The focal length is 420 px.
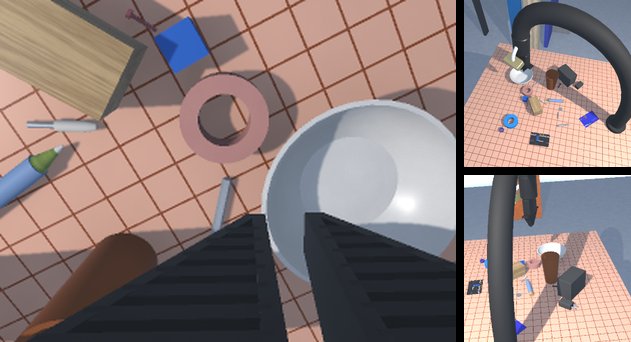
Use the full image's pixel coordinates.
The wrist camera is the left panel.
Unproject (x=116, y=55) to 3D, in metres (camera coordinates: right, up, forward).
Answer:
(-0.057, 0.060, 0.220)

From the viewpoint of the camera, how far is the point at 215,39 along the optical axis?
25.9cm

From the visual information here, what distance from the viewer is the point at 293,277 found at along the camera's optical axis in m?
0.311

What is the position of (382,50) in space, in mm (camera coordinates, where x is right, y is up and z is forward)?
(97, 75, 261)

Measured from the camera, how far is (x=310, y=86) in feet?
0.878

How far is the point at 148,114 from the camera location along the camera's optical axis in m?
0.272

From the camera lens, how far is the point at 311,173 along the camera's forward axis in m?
0.281

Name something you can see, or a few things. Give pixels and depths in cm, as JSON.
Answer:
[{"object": "marker", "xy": [0, 193], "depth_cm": 27.2}, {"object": "bolt", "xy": [140, 20], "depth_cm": 25.1}, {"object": "plug", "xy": [65, 125], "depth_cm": 26.7}, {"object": "bowl", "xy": [367, 178], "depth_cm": 28.3}, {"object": "block", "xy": [181, 44], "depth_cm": 23.8}]

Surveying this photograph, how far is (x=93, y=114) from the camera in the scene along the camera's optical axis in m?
0.229

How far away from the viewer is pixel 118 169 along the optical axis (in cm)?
28.4

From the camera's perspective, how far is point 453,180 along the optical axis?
0.255 metres
